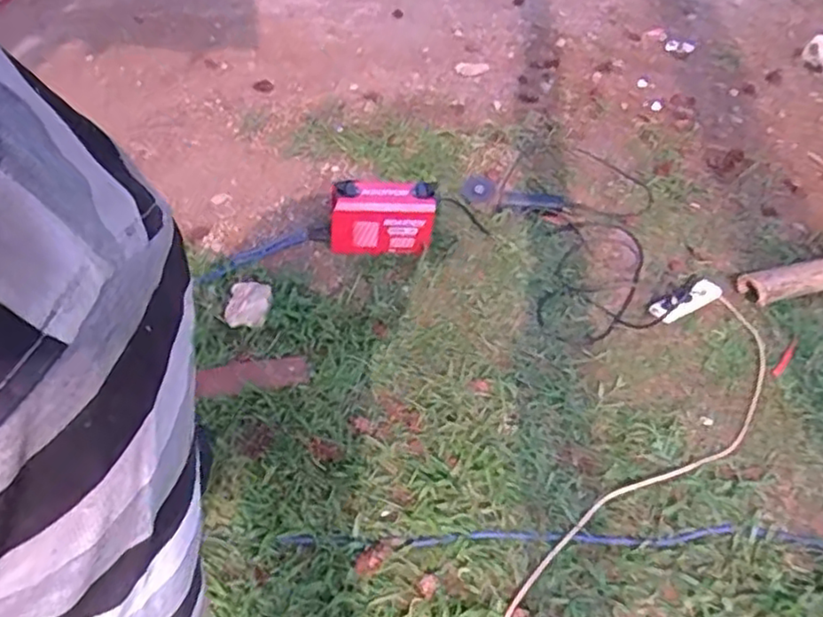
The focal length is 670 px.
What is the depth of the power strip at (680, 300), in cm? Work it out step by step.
Edges: (651, 315), (715, 284)
Physical size ≈ 17.7 cm
Apparent size = √((715 − 651)² + (315 − 284)²) = 71 px
Depth = focal length × physical size / apparent size = 670 × 17.7 / 71 = 167.0 cm
